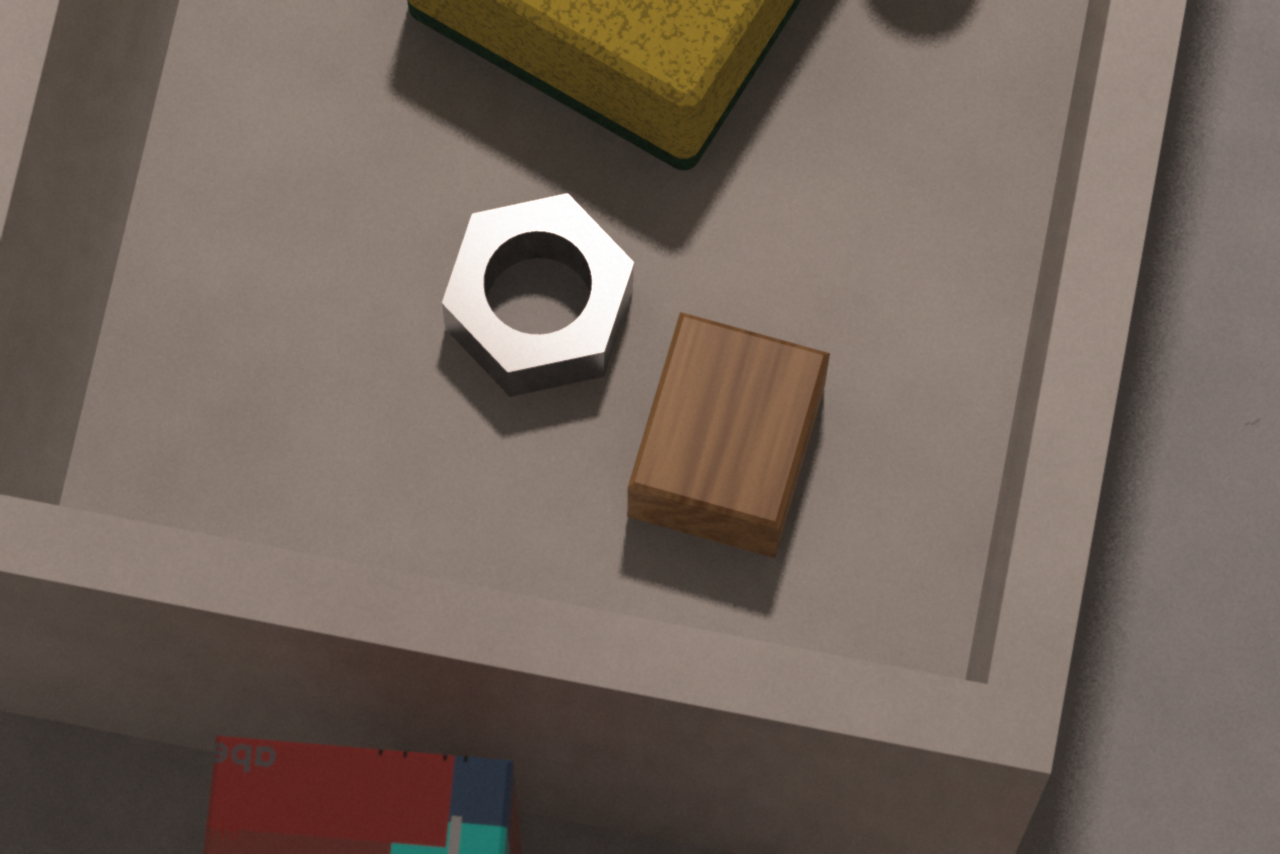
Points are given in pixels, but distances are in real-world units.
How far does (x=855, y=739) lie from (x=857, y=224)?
170mm

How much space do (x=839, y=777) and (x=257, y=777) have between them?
0.447 ft

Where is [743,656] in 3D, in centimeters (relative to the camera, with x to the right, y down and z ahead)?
(1.7, 3.7, 76.9)

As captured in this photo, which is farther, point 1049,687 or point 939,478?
point 939,478

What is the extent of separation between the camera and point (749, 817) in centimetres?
84.6

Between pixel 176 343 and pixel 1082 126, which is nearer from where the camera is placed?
pixel 1082 126

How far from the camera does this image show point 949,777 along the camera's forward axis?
78.1 centimetres

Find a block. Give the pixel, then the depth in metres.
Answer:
[727, 434], 0.876 metres

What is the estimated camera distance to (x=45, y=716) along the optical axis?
2.904ft

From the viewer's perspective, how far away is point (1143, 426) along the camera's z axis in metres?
0.904

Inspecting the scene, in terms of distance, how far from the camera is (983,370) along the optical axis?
904 millimetres

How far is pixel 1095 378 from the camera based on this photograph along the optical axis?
2.565 feet

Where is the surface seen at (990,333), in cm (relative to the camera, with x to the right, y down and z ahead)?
(6.7, -1.8, 90.6)

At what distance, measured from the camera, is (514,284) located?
0.908 metres

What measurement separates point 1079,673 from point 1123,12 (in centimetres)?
14.8

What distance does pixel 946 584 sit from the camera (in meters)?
0.893

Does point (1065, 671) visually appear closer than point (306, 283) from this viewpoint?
Yes

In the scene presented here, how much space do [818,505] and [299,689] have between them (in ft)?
0.416
